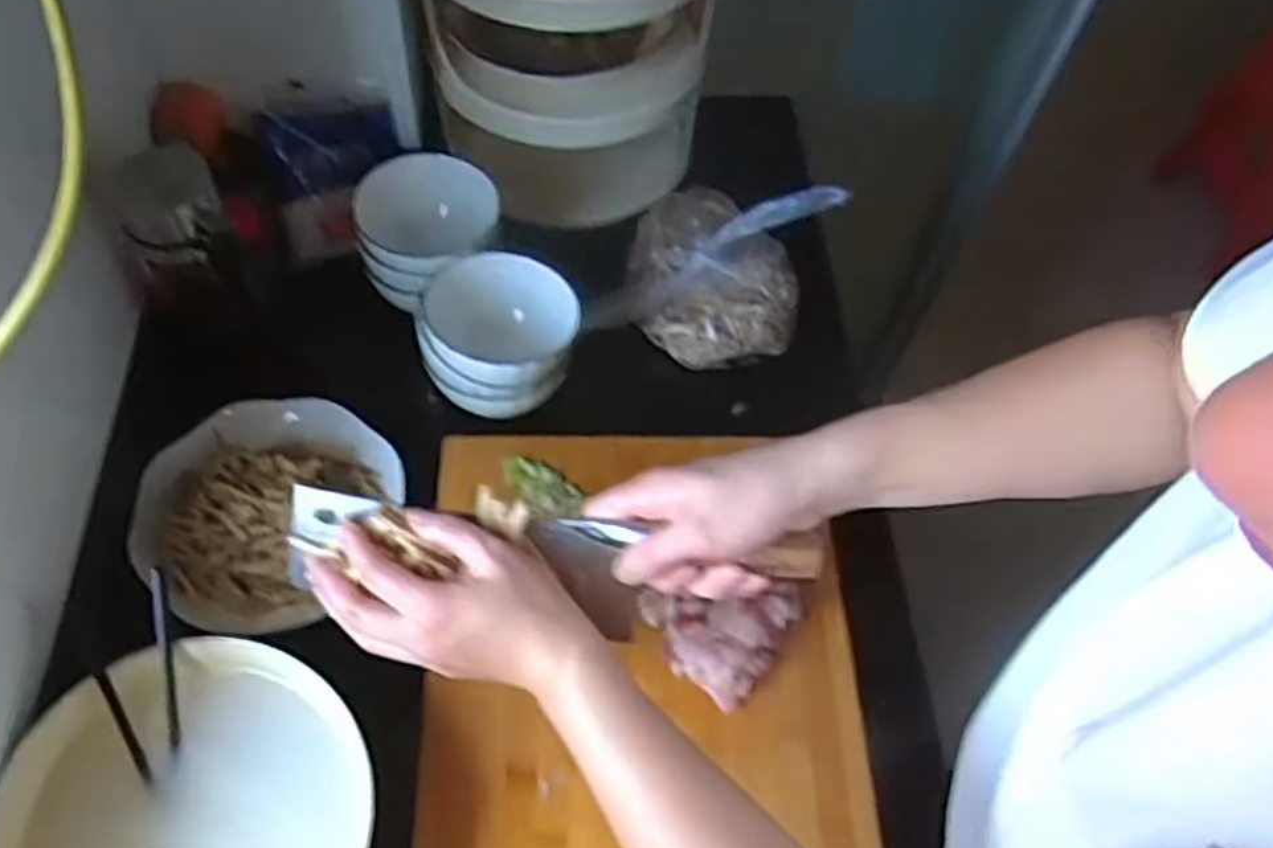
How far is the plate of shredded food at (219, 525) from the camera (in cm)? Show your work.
Opposite edges: (135, 500), (404, 500)
True size ≈ 19.1 cm
Size in the image = 404 - 135 = 269 px
Focal length ≈ 900 px
Distance = focal length · true size / size in the image = 900 · 19.1 / 269 = 63.9 cm
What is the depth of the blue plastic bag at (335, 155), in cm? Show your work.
Opposite edges: (262, 151), (396, 121)
True size ≈ 11.4 cm
Size in the image = √((396 - 262)² + (151 - 121)²) = 137 px
Distance = focal length · true size / size in the image = 900 · 11.4 / 137 = 74.9 cm
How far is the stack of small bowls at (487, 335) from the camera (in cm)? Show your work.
Opposite edges: (413, 318), (581, 318)
True size ≈ 12.7 cm
Size in the image = 581 - 413 = 168 px
Distance = focal length · true size / size in the image = 900 · 12.7 / 168 = 68.0 cm
